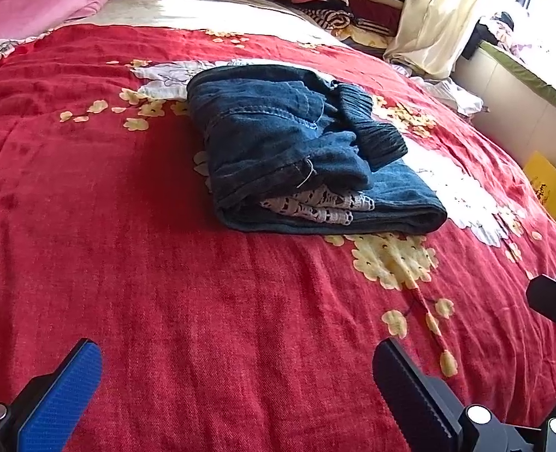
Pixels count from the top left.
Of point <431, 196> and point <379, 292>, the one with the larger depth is point <431, 196>.
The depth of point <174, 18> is 74.9 cm.
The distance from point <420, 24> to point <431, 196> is 174.7 cm.
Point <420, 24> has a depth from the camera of 146.6 cm.
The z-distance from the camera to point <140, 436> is 11.3 cm.
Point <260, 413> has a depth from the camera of 13.5 cm.
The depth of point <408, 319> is 19.2 cm.
